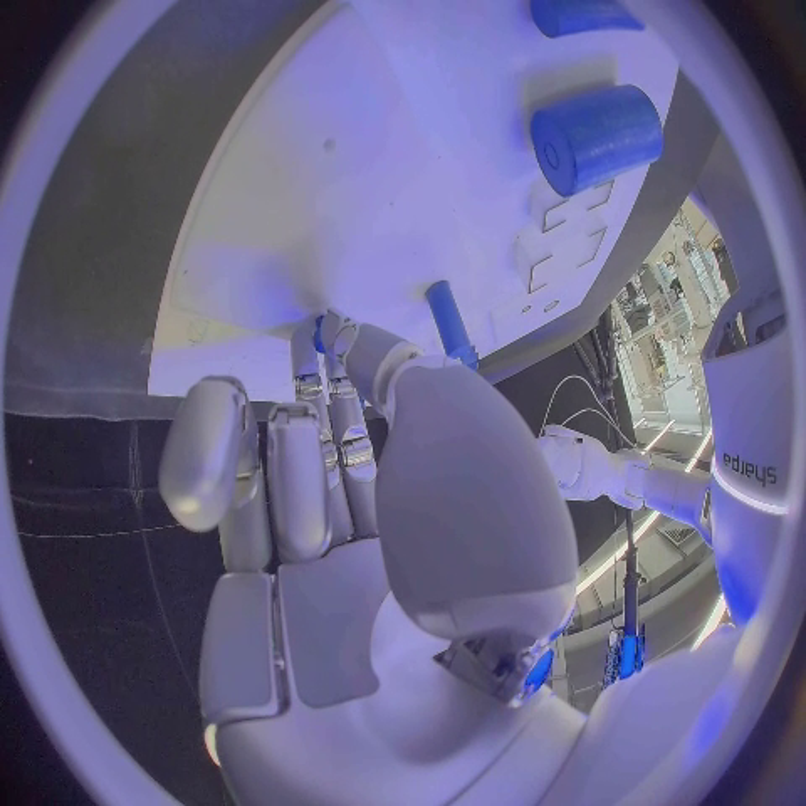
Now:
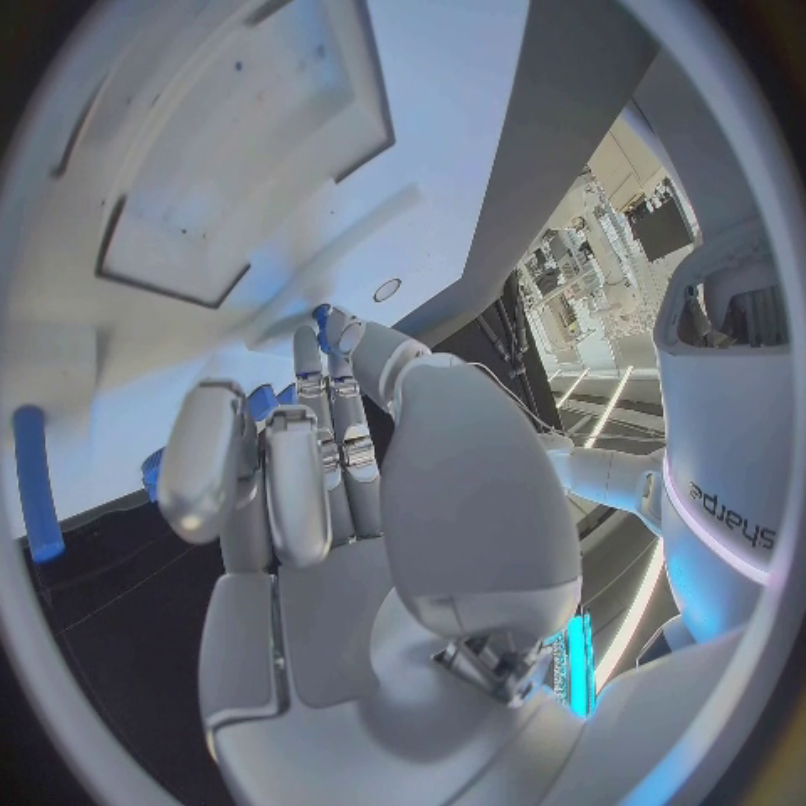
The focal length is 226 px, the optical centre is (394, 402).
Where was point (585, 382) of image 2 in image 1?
[669, 435]
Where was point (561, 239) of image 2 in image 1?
[652, 273]
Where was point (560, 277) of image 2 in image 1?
[650, 315]
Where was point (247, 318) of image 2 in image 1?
[505, 301]
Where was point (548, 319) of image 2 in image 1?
[636, 360]
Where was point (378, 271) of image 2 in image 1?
[551, 295]
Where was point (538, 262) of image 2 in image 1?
[628, 297]
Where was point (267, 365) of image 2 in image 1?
[483, 333]
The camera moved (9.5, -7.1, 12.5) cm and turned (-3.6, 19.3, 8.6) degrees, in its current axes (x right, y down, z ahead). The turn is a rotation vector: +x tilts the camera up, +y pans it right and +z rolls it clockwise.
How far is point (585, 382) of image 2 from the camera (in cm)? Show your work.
In image 1: (669, 435)
Lens distortion: too large to triangulate
Estimated depth: about 345.8 cm
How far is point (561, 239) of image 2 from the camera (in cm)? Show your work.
In image 1: (652, 273)
Lens distortion: too large to triangulate
Estimated depth: about 259.9 cm
